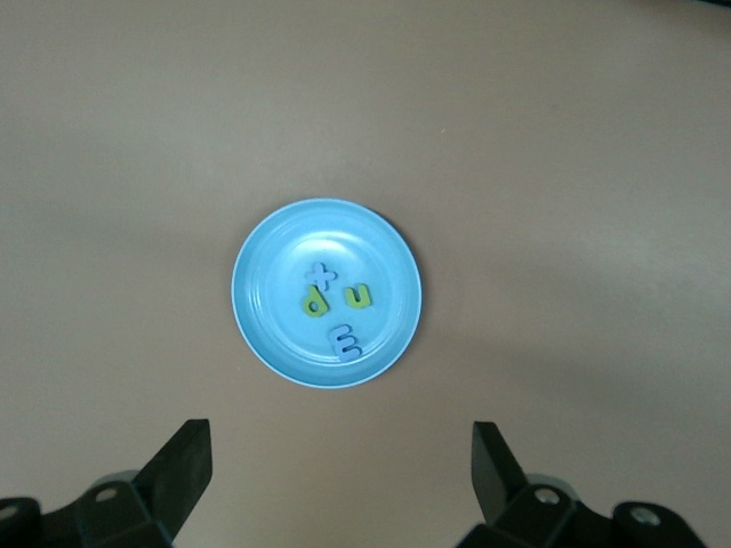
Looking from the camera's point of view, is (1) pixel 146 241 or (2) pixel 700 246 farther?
(1) pixel 146 241

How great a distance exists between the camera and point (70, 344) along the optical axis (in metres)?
0.526

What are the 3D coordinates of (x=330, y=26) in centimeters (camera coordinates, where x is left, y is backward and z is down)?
(3.9, -44.6, -25.6)

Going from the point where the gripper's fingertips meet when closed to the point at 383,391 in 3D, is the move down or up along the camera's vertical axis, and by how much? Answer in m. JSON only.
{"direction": "down", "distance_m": 0.062}

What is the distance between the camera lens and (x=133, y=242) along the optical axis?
50.0cm

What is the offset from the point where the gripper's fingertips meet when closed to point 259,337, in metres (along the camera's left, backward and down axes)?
(0.108, -0.315, 0.001)

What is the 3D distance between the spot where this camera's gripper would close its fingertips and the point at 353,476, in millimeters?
383

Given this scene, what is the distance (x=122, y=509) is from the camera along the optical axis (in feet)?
0.323

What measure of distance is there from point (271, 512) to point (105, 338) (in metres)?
0.285

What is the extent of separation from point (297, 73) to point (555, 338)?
38.5cm

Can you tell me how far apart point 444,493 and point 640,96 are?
18.17 inches

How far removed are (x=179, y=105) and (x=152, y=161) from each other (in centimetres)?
6.8

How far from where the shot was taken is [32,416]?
21.45 inches

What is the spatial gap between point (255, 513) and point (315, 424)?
141mm

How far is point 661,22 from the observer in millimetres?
412

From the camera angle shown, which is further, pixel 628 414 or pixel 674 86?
pixel 628 414

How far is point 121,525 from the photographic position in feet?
0.295

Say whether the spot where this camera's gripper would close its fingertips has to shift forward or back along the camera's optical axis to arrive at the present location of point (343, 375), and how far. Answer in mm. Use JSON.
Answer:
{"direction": "forward", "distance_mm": 311}

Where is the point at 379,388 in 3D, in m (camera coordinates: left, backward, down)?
(-0.012, -0.492, 0.122)

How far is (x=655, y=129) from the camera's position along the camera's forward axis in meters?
0.425

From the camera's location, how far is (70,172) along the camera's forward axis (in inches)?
19.56

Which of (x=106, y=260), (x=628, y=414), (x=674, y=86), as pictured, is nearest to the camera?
(x=674, y=86)

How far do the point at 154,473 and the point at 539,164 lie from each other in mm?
430

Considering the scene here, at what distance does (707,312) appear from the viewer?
0.443 meters

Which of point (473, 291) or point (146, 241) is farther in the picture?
point (146, 241)

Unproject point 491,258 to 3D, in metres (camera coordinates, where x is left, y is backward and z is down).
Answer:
(-0.127, -0.459, -0.021)

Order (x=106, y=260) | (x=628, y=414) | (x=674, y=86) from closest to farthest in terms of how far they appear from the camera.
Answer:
(x=674, y=86) < (x=628, y=414) < (x=106, y=260)
